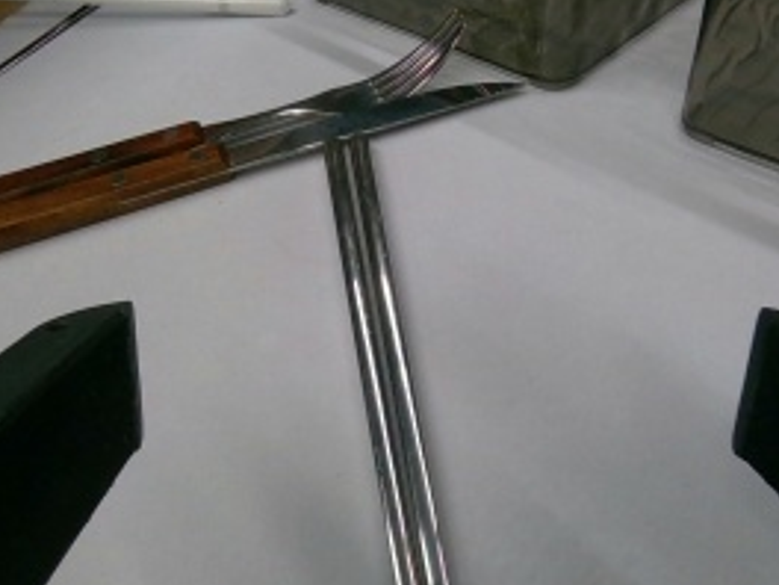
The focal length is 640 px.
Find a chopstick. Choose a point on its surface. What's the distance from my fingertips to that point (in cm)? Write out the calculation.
Where the fingertips would meet: pixel (422, 315), depth ≈ 11.2 cm
Chopstick: pixel (361, 211), depth ≈ 19.8 cm
Forward = object depth - fingertip depth = 19.8 - 11.2 = 8.6 cm
Right of the fingertips ≈ -1.2 cm
Down from the fingertips ≈ -2.7 cm
Straight-line distance = √(forward² + right² + down²) = √(8.6² + (-1.2)² + (-2.7)²) = 9.1 cm
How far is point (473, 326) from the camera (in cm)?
16.4
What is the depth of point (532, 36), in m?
0.220
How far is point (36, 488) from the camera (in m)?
0.069
